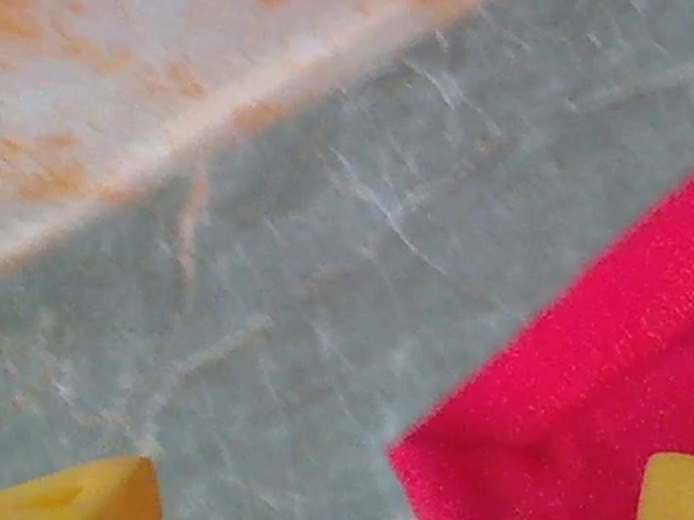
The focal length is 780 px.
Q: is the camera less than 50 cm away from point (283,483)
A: yes
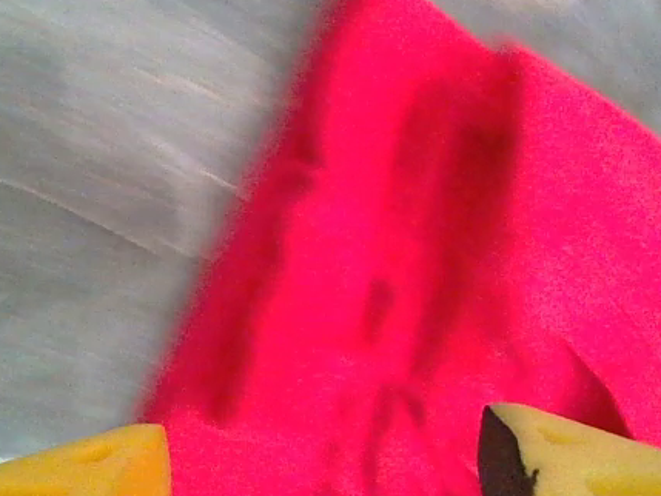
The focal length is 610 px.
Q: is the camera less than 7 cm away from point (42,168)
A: no
